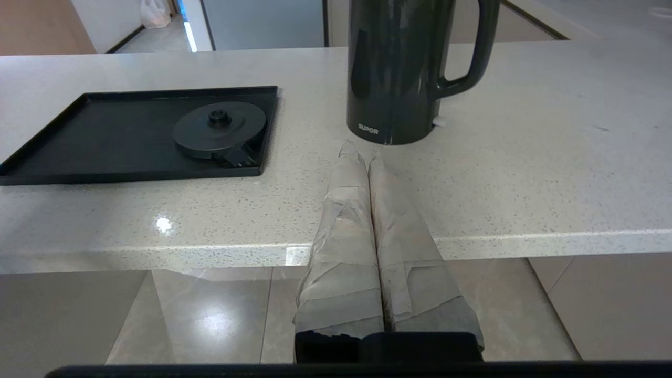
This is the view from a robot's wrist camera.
<question>Estimate how far from the lens the kettle at (x=398, y=68) is. Measure in millimeters. Return JSON.</question>
<answer>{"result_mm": 410}</answer>
<question>Determine the distance from point (x=197, y=93) to the kettle at (x=398, y=68). Measure in millimeters. Return JSON.</question>
<answer>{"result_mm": 344}</answer>
<question>Is point (x=118, y=332) farther from the camera than point (x=526, y=48), or is it the other way around? Return JSON.</question>
<answer>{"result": "point (x=118, y=332)"}</answer>
<question>does point (x=213, y=90) sit closer to the lens than point (x=64, y=28) does
Return JSON.</question>
<answer>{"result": true}</answer>
<question>Let me know the depth of point (x=197, y=93). Measure in millimeters. Return JSON.</question>
<answer>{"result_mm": 563}</answer>
<question>Estimate the real-world distance between point (x=118, y=332) and point (x=526, y=48). Measure in millimeters. Return JSON.</question>
<answer>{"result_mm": 1608}</answer>
<question>Depth-wise, point (x=591, y=105) or point (x=83, y=172): which comes first? Return JSON.</question>
<answer>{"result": "point (x=83, y=172)"}</answer>
